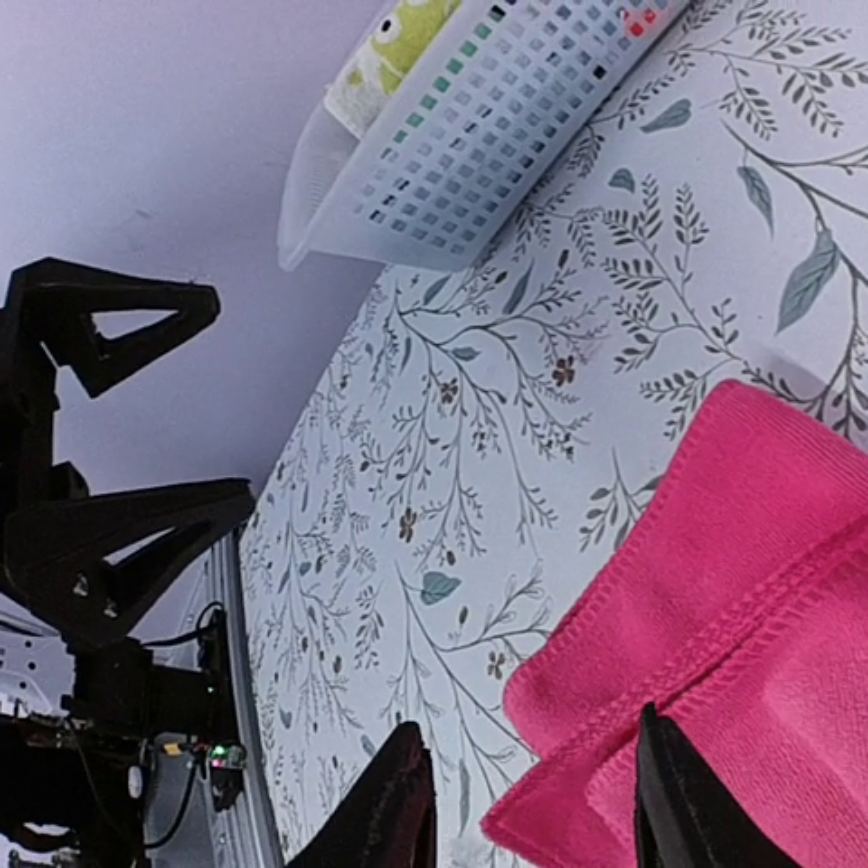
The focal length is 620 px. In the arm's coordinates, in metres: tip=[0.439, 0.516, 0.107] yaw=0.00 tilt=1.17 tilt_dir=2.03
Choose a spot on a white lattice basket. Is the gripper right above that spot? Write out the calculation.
White lattice basket: at (516, 73)
Where the gripper would land: (740, 733)
Offset right in the picture: about -0.024 m
Offset up in the picture: about 0.278 m
Picture right, in the arm's axes = (cos(yaw), sin(yaw)) = (cos(0.00), sin(0.00)) = (1.000, 0.000)
Picture up, in the arm's axes = (-sin(yaw), cos(yaw)) = (0.000, 1.000)
Move = offset right * picture right + offset up * picture up = -0.024 * (1.000, 0.000) + 0.278 * (0.000, 1.000) = (-0.024, 0.278) m
Target = tip + move = (0.439, 0.516) + (-0.024, 0.278) = (0.415, 0.794) m
Length of the move = sqrt((-0.024)^2 + 0.278^2) = 0.279 m
Lined up (within 0.02 m)? 0.279 >= 0.02, so no
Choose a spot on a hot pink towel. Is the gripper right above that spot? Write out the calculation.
Hot pink towel: at (814, 610)
Where the gripper would land: (740, 733)
Offset right in the picture: about 0.028 m
Offset up in the picture: about 0.025 m
Picture right, in the arm's axes = (cos(yaw), sin(yaw)) = (cos(0.00), sin(0.00)) = (1.000, 0.000)
Picture up, in the arm's axes = (-sin(yaw), cos(yaw)) = (0.000, 1.000)
Move = offset right * picture right + offset up * picture up = 0.028 * (1.000, 0.000) + 0.025 * (0.000, 1.000) = (0.028, 0.025) m
Target = tip + move = (0.439, 0.516) + (0.028, 0.025) = (0.467, 0.541) m
Length of the move = sqrt(0.028^2 + 0.025^2) = 0.038 m
Lined up (within 0.02 m)? 0.038 >= 0.02, so no
